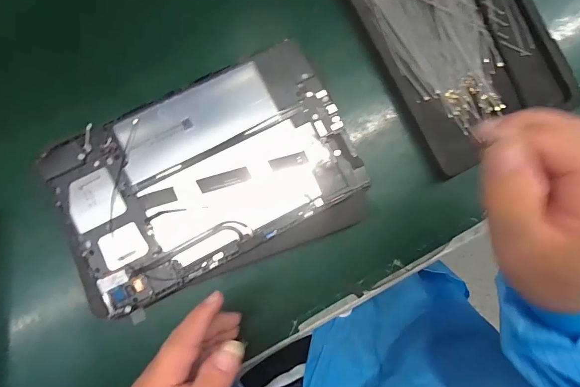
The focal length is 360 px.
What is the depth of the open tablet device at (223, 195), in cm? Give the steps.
Edge pixels: (70, 248), (345, 132)
Real size ≈ 25.4 cm
Size in pixels = √((345 - 70)² + (248 - 132)²) = 298 px
Depth = focal length · real size / size in pixels = 360 · 25.4 / 298 = 30.7 cm
